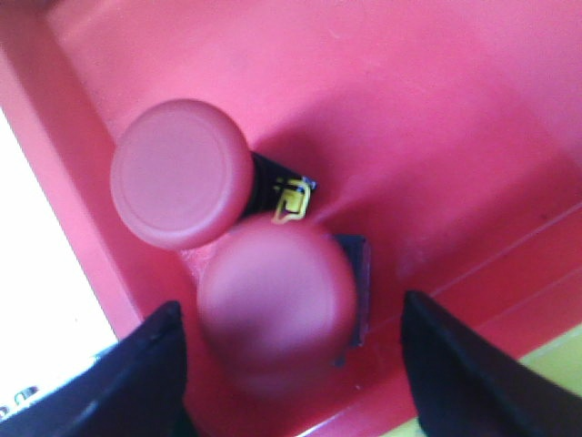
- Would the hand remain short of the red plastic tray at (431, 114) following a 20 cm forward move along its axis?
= No.
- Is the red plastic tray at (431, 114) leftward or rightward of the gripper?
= right
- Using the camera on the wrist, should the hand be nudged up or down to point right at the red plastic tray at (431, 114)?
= up
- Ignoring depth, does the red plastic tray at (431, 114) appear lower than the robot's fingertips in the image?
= No.
